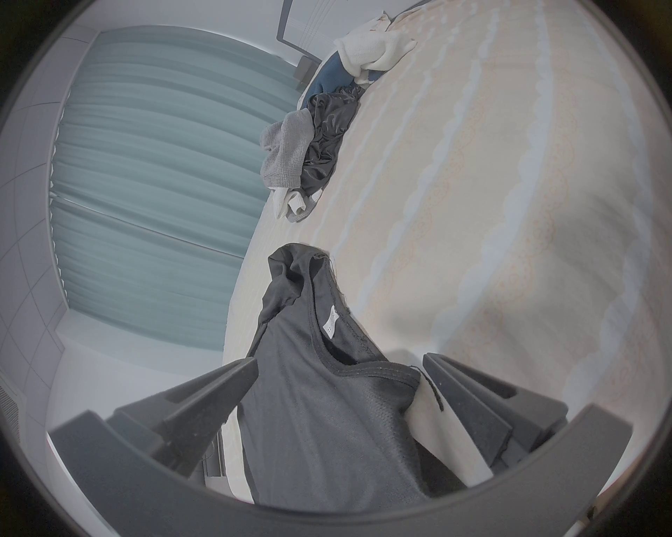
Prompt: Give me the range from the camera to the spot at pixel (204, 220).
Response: The camera depth at the spot at pixel (204, 220) is 134.1 cm.

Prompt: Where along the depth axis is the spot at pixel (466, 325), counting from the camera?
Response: From where the picture was taken, the spot at pixel (466, 325) is about 8.7 cm away.

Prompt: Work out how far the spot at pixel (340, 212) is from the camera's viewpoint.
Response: The distance from the camera to the spot at pixel (340, 212) is 24.1 cm.

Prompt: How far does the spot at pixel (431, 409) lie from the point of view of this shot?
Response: The range from the camera to the spot at pixel (431, 409) is 8.5 cm.

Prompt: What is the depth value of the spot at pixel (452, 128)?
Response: The estimated depth of the spot at pixel (452, 128) from the camera is 11.8 cm.

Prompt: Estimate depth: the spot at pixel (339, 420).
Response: The depth of the spot at pixel (339, 420) is 13.3 cm.

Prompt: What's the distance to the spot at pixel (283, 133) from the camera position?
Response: Relative to the camera, the spot at pixel (283, 133) sits at a depth of 27.1 cm.

